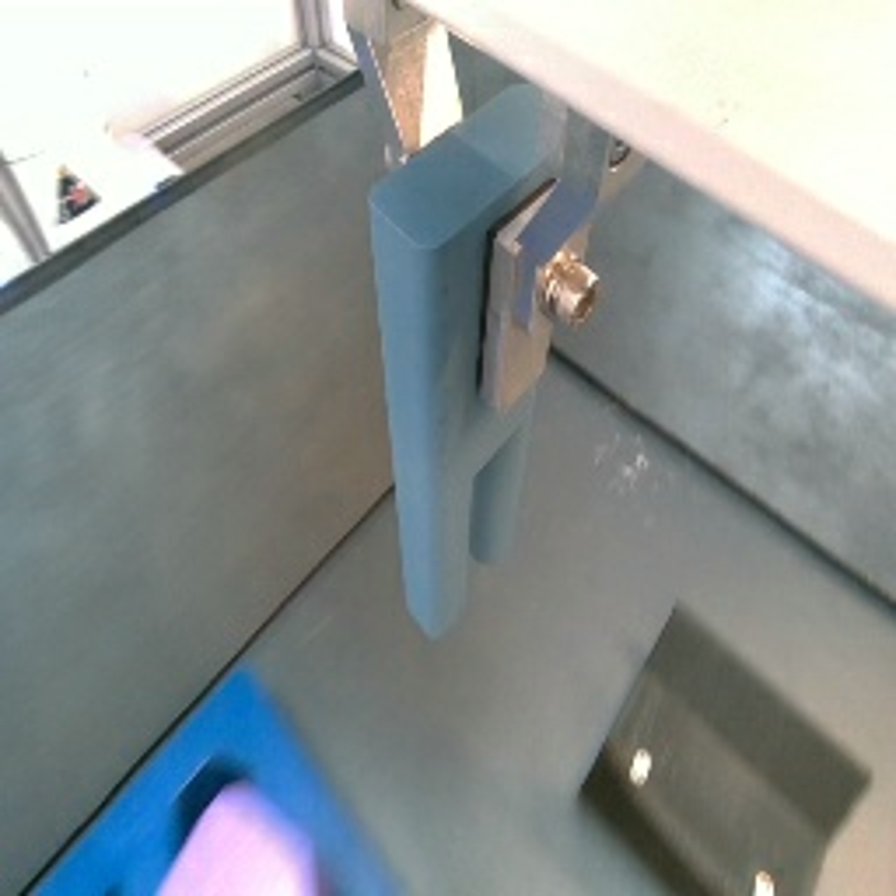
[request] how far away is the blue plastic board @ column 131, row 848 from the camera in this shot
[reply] 27.9cm
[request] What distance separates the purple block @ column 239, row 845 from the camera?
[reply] 18.8cm
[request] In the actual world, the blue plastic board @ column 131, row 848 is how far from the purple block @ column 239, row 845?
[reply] 13.8cm
